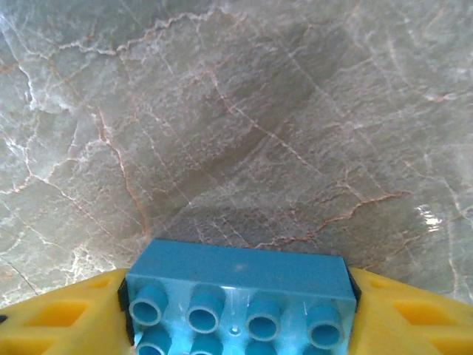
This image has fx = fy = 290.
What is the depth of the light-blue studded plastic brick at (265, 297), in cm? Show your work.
True size: about 6.4 cm
Endpoints: (129, 297), (355, 297)
Size in pixels = 355 - 129 = 226 px
Depth = focal length * true size / size in pixels = 290 * 6.4 / 226 = 8.2 cm
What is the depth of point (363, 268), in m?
0.092
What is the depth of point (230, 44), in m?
0.075
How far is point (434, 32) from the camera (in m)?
0.068
